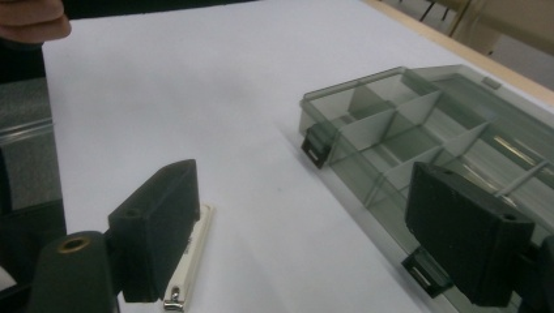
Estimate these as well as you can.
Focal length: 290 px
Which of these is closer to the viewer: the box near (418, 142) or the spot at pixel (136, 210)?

The spot at pixel (136, 210)

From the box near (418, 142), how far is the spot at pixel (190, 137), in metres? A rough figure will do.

0.19 metres

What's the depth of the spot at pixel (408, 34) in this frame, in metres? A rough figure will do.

0.44 metres

